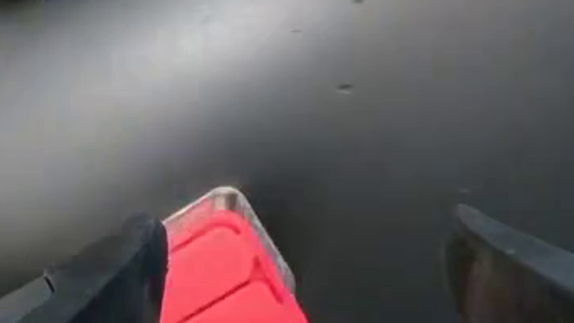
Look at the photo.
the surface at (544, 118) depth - 30.8 centimeters
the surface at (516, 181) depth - 30.6 centimeters
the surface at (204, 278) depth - 18.9 centimeters
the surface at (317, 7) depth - 28.7 centimeters
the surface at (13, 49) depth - 26.2 centimeters
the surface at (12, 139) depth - 26.2 centimeters
